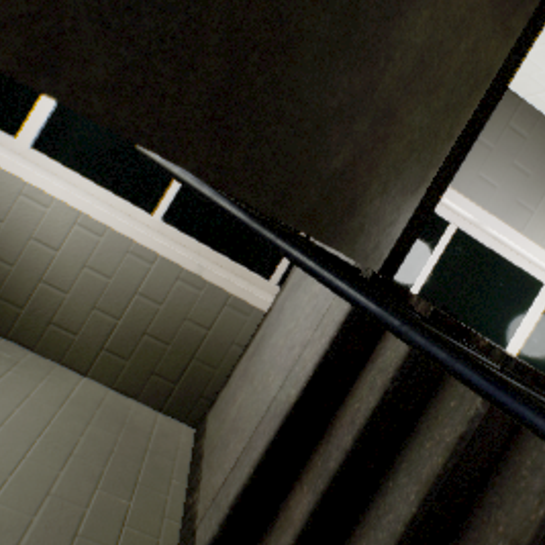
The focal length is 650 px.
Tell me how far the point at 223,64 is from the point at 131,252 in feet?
10.7

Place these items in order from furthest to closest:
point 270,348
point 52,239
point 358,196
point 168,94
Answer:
point 52,239
point 270,348
point 358,196
point 168,94

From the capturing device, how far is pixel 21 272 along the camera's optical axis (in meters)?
4.21

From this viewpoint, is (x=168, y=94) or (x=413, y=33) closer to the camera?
(x=168, y=94)

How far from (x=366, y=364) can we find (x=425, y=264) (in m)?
2.17

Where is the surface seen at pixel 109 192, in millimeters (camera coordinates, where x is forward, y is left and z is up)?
(4327, 967, 497)

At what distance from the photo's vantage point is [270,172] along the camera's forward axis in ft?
4.45

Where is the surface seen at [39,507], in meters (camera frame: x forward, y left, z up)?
(2.84, 0.89, -0.94)

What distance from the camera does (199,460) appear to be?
3.69 meters

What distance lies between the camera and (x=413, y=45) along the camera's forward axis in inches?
62.4

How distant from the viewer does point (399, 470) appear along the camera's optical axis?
2190mm

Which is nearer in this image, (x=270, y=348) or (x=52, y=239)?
(x=270, y=348)

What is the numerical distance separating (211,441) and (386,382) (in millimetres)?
1679

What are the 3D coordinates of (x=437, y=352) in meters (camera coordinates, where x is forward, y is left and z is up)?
(1.18, -0.31, -0.15)

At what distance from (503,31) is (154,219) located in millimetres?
2750

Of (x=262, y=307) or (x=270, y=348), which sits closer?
(x=270, y=348)

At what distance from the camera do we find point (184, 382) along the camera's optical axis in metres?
4.36

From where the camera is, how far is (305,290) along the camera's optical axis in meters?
3.48

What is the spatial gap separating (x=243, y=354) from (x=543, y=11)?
8.69 ft

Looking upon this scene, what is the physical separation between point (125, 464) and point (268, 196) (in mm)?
2493

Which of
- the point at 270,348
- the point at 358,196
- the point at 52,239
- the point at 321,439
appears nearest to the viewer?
the point at 358,196

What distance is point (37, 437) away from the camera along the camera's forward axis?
132 inches

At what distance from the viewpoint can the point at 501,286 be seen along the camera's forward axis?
457 centimetres
